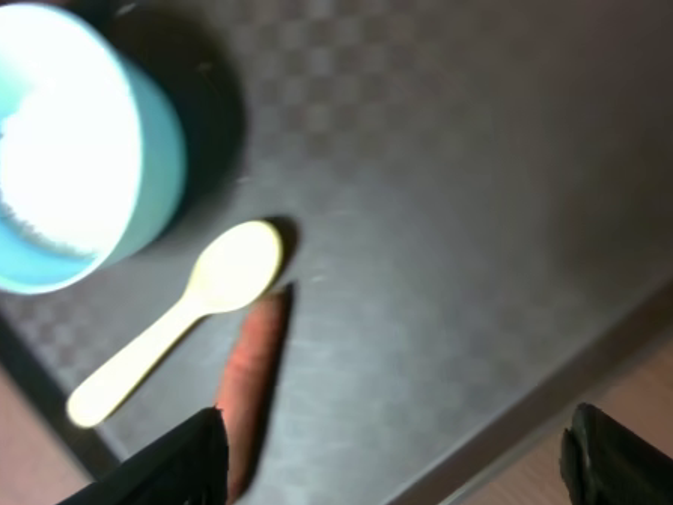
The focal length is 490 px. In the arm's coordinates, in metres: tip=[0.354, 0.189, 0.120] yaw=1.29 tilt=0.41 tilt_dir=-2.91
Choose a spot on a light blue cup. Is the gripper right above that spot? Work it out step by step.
Light blue cup: pixel (26, 47)
Where the gripper would land: (449, 328)
Error right in the picture ≈ -0.182 m
Error up in the picture ≈ 0.122 m
Picture right, in the arm's axes = (cos(yaw), sin(yaw)) = (cos(1.29), sin(1.29)) = (0.277, 0.961)
Picture up, in the arm's axes = (-sin(yaw), cos(yaw)) = (-0.961, 0.277)
Move = error right · picture right + error up · picture up = -0.182 · (0.277, 0.961) + 0.122 · (-0.961, 0.277) = (-0.168, -0.141) m
New position = tip + move = (0.354, 0.189) + (-0.168, -0.141) = (0.186, 0.048) m
Length of the move = √((-0.168)² + (-0.141)²) = 0.219 m
Lined up (within 0.02 m)? 0.219 ≥ 0.02, so no
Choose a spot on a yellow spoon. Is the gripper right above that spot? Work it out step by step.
Yellow spoon: pixel (237, 264)
Where the gripper would land: (449, 328)
Error right in the picture ≈ -0.101 m
Error up in the picture ≈ 0.027 m
Picture right, in the arm's axes = (cos(yaw), sin(yaw)) = (cos(1.29), sin(1.29)) = (0.277, 0.961)
Picture up, in the arm's axes = (-sin(yaw), cos(yaw)) = (-0.961, 0.277)
Move = error right · picture right + error up · picture up = -0.101 · (0.277, 0.961) + 0.027 · (-0.961, 0.277) = (-0.054, -0.090) m
New position = tip + move = (0.354, 0.189) + (-0.054, -0.090) = (0.300, 0.099) m
Length of the move = √((-0.054)² + (-0.090)²) = 0.105 m
Lined up (within 0.02 m)? 0.105 ≥ 0.02, so no
